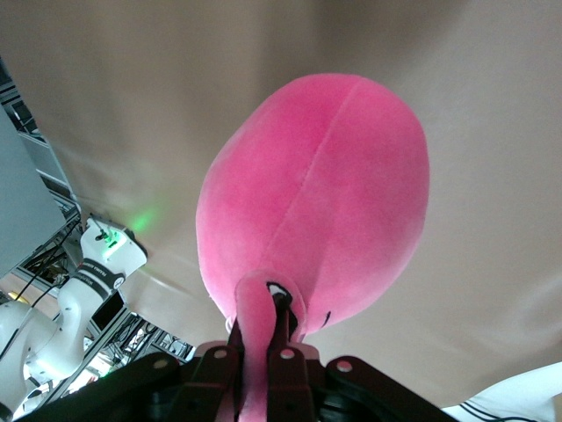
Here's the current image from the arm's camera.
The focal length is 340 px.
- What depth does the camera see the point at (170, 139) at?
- 626 millimeters
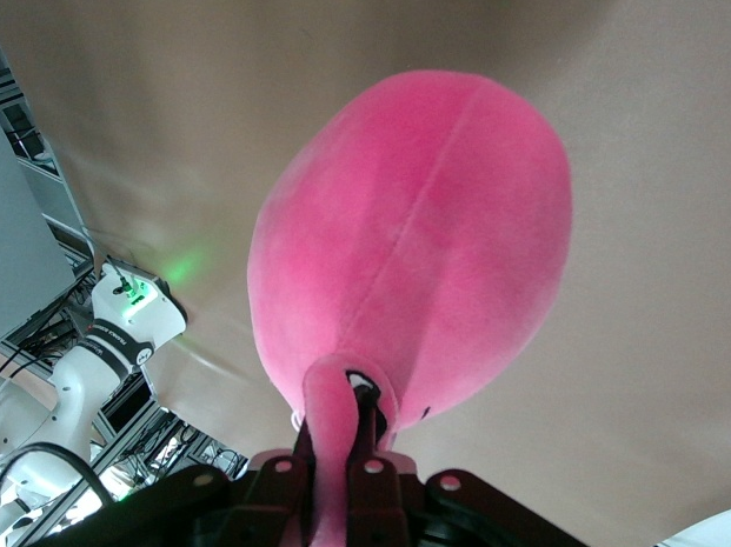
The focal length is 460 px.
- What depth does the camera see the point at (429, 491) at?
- 109 millimeters
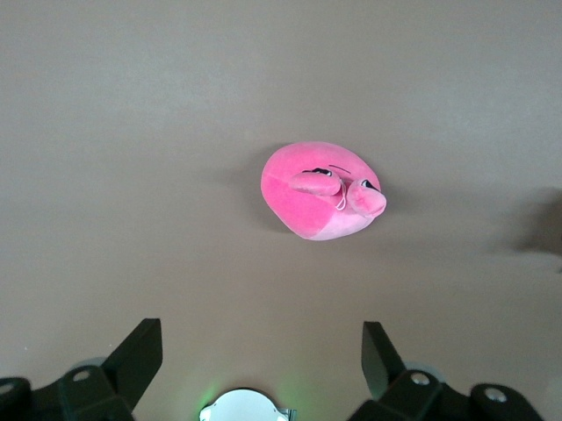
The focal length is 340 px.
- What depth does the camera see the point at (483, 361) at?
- 664 millimeters
